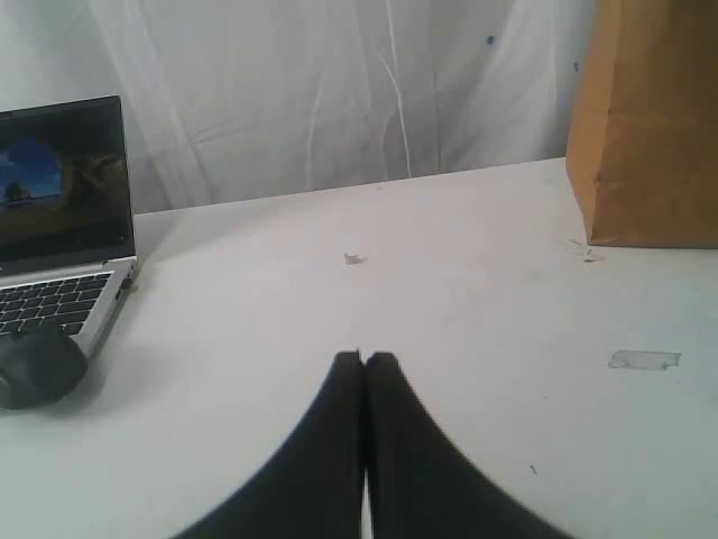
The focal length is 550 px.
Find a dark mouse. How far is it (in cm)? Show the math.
Location: (34, 364)
Opposite edges: (44, 322), (44, 404)
Span in pixels = 404 - 322 = 82 px
Real span ≈ 7.0 cm
Distance = focal length × real span / span in pixels = 550 × 7.0 / 82 = 47.0 cm
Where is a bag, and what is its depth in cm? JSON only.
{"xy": [656, 125], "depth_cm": 47.3}
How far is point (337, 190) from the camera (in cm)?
75.6
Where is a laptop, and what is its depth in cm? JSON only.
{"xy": [62, 215], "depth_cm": 63.4}
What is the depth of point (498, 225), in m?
0.622
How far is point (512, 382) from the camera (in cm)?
41.7
